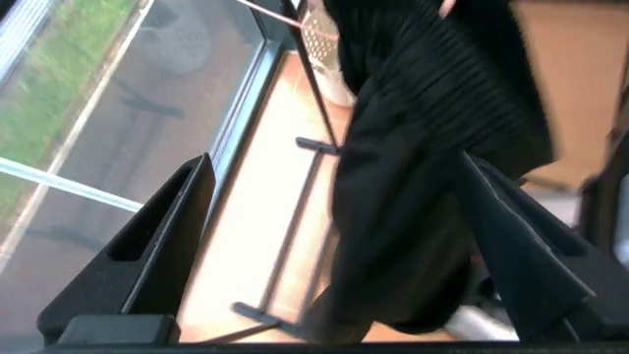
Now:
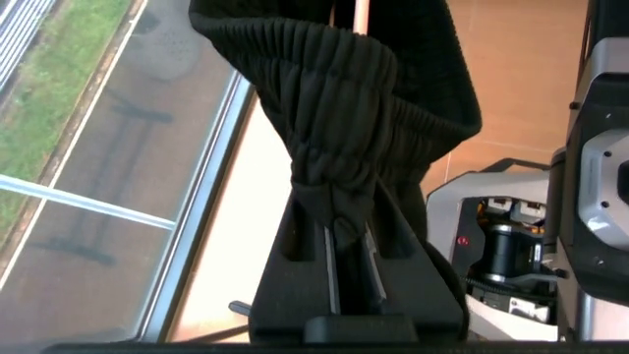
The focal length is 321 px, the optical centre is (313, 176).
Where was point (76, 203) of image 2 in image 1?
[79, 191]
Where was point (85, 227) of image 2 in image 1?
[86, 217]
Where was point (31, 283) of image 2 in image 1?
[30, 272]
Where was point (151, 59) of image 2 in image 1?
[162, 50]
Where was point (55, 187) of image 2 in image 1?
[58, 174]
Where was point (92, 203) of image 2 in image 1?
[95, 193]
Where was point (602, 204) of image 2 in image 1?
out of view
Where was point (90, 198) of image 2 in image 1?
[94, 188]
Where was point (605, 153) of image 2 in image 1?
out of view
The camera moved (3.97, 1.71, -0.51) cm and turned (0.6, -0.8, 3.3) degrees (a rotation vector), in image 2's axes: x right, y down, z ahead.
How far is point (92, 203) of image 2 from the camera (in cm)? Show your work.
Match in image 1: (95, 193)
Lens distortion: small
Corrected for the turn = (95, 193) rotated by (-0.6, 0.8, -3.3) degrees = (103, 208)
Parallax in x = 103 - 92 = 11 px
Pixels from centre = 103 - 313 = -210 px
Depth = (focal length * move right - pixels from centre * move ahead) / parallax = (321 * 3.97 - (-210) * (-0.51)) / 11 = (1274.37 - 107.1) / 11 = 1167.27 / 11 = 106.1 cm
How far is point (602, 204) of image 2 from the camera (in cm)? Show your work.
Match in image 1: out of view, so can't triangulate
Estimated depth ~ 36.9 cm
